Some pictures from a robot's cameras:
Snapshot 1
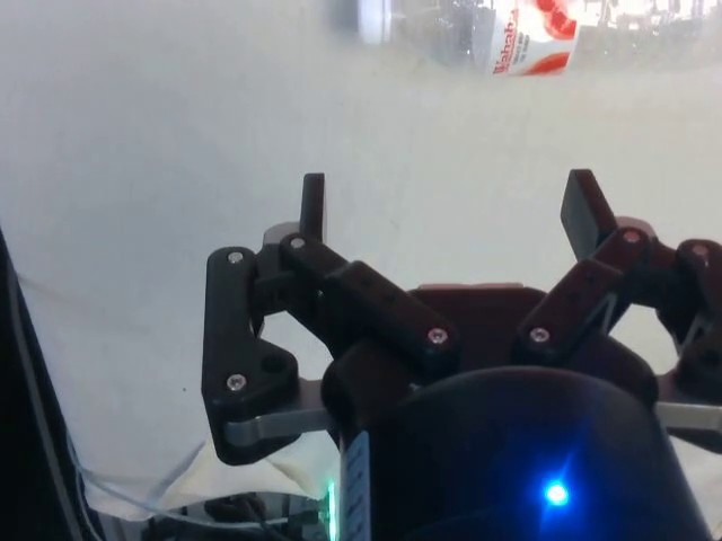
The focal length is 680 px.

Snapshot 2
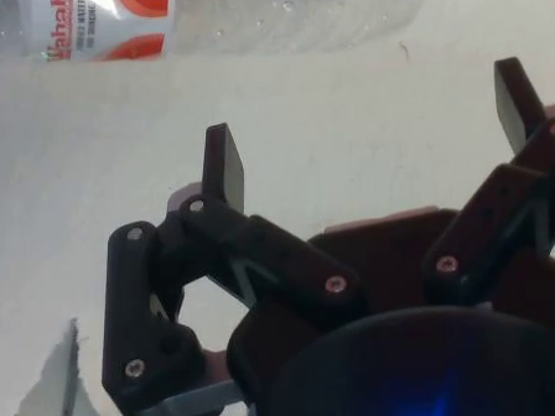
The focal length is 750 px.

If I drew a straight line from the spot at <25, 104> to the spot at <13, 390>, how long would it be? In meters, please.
0.241
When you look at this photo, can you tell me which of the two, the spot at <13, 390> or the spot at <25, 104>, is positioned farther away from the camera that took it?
spot at <13, 390>
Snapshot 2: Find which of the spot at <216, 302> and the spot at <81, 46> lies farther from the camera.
spot at <216, 302>
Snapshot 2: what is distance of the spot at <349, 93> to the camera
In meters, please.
0.414
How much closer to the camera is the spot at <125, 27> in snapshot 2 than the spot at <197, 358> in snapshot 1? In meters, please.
0.380
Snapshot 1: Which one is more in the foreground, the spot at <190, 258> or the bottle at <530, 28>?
bottle at <530, 28>
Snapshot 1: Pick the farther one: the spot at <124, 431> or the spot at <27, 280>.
spot at <124, 431>
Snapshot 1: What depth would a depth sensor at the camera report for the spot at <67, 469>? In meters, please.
0.756
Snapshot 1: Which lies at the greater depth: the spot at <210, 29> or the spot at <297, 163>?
spot at <297, 163>
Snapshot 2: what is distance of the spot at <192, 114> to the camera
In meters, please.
0.387
